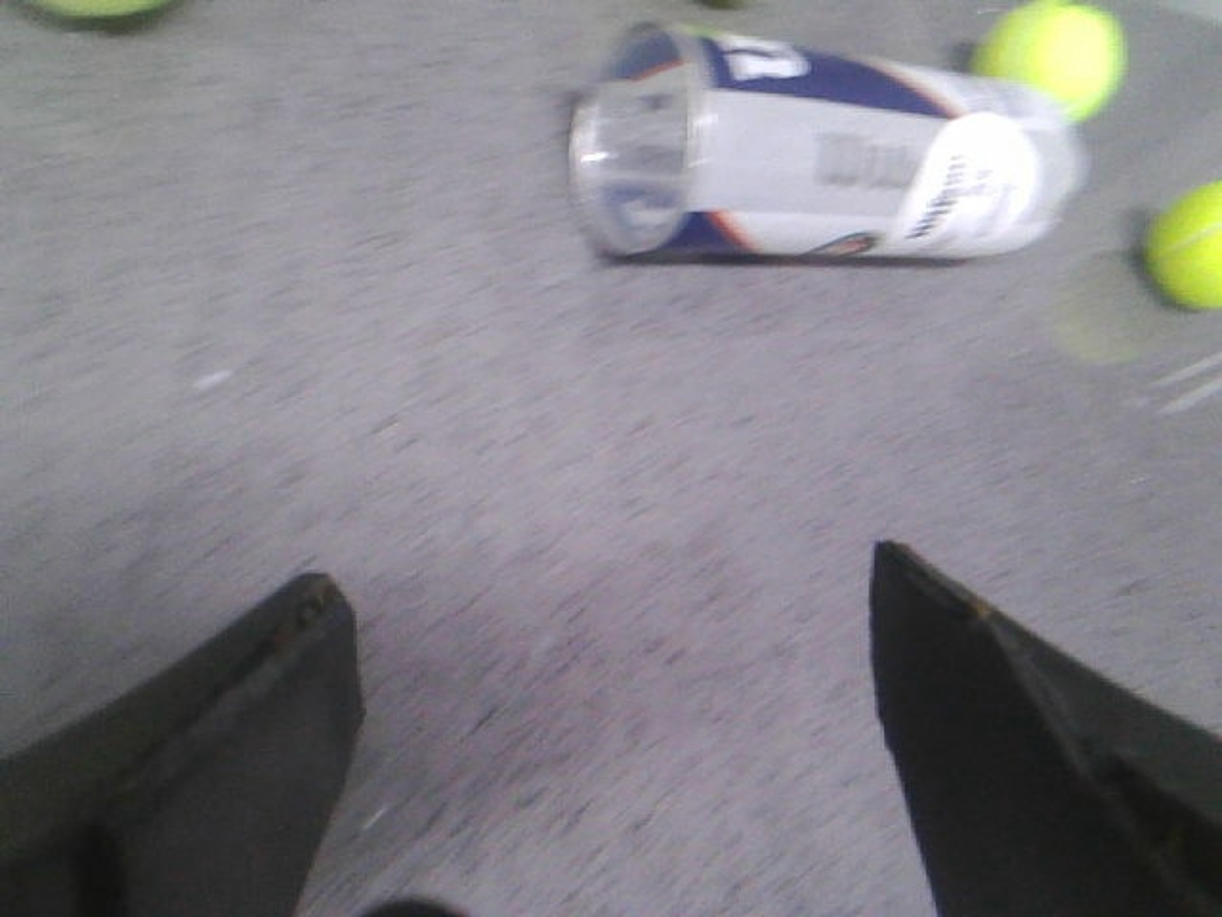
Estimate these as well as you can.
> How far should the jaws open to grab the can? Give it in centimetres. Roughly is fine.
Approx. 7 cm
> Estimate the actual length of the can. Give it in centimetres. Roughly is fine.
Approx. 21 cm
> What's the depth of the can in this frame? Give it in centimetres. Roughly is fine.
Approx. 29 cm
